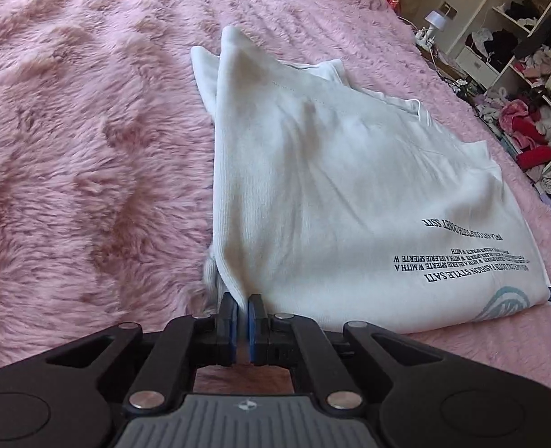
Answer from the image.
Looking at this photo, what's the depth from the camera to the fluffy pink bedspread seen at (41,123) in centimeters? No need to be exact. 16 centimetres or so.
